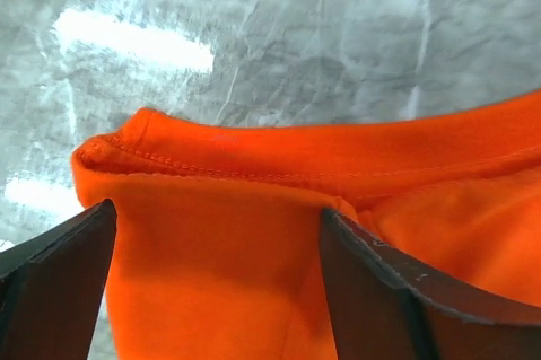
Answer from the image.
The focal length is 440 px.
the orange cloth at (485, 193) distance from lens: 158 mm.
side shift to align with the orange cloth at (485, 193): 96 mm to the right.
